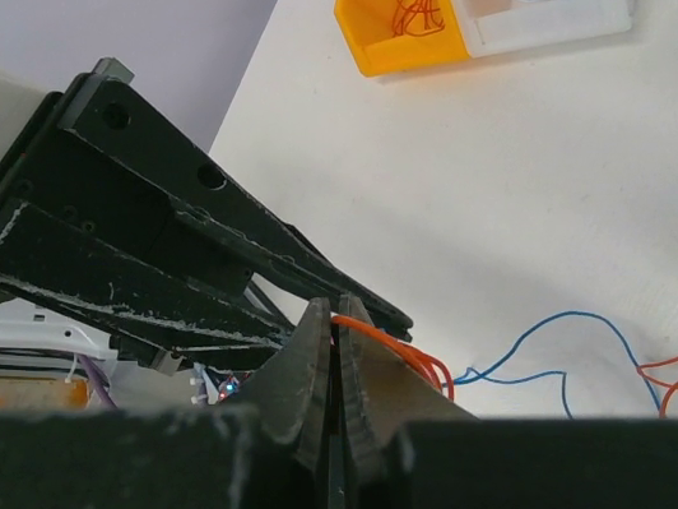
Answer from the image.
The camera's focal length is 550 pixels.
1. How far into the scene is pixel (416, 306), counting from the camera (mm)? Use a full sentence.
Pixel (416, 306) lies at roughly 452 mm from the camera.
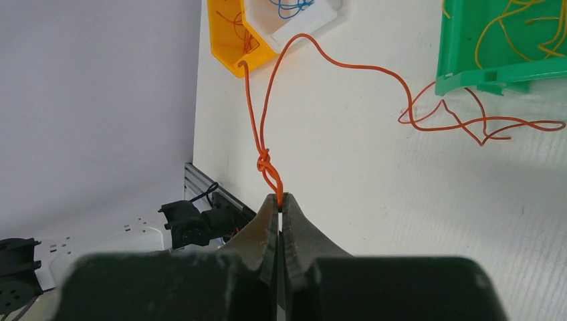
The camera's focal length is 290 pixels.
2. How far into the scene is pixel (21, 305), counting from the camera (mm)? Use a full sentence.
Pixel (21, 305) lies at roughly 408 mm from the camera.
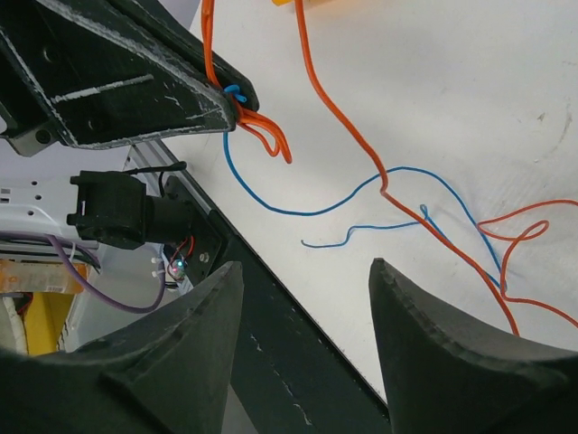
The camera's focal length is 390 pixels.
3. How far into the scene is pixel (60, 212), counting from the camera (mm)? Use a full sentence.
Pixel (60, 212) lies at roughly 444 mm from the camera.
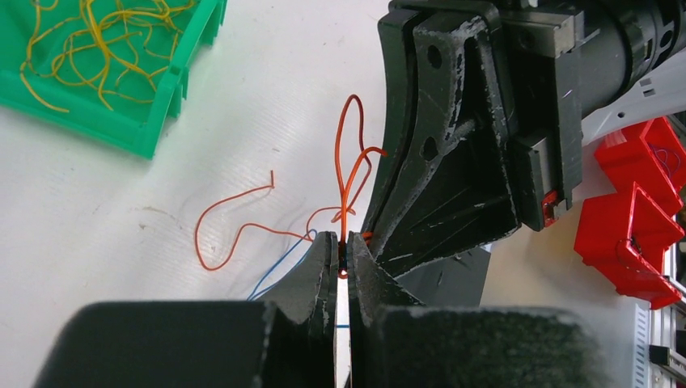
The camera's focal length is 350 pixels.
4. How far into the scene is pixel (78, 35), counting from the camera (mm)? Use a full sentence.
Pixel (78, 35) lies at roughly 288 mm from the camera.
